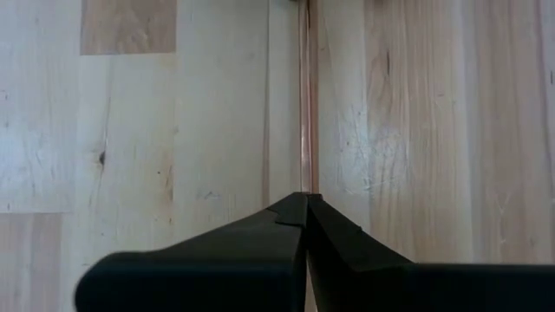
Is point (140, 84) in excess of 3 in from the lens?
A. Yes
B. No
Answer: A
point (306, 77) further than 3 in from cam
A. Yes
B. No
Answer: A
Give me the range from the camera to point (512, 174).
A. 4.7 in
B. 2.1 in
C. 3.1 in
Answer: A
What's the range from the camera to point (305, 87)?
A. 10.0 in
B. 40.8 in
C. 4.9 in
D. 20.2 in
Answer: C
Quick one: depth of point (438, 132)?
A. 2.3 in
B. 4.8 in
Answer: B
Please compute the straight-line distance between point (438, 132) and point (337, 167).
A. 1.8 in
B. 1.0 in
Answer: A
